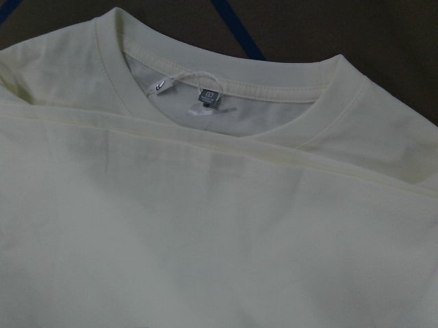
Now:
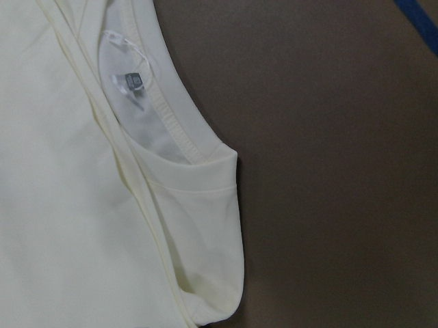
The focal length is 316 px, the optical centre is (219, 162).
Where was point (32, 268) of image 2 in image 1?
out of view
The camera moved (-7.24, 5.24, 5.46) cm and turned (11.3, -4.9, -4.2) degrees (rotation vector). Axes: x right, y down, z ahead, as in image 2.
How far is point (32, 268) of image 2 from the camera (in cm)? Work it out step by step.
Match in image 1: out of view, so can't triangulate
Depth by eye ≈ 27.0 cm
